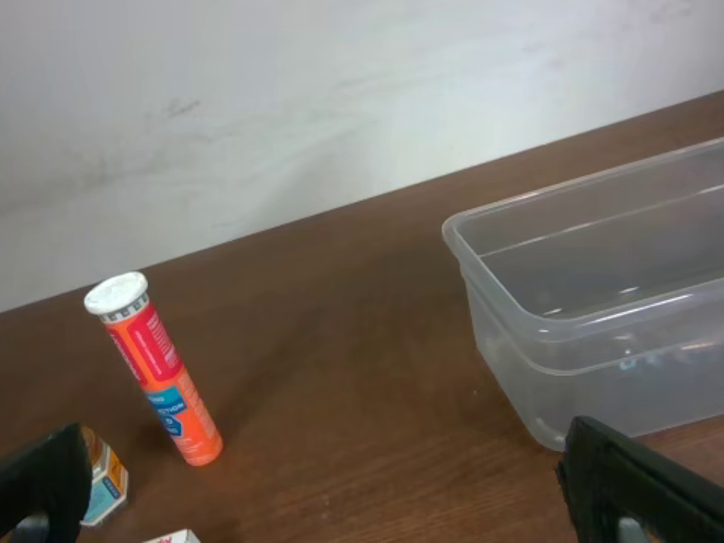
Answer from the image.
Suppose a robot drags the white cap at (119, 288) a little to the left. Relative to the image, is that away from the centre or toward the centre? Away from the centre
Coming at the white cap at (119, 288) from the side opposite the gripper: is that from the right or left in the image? Left
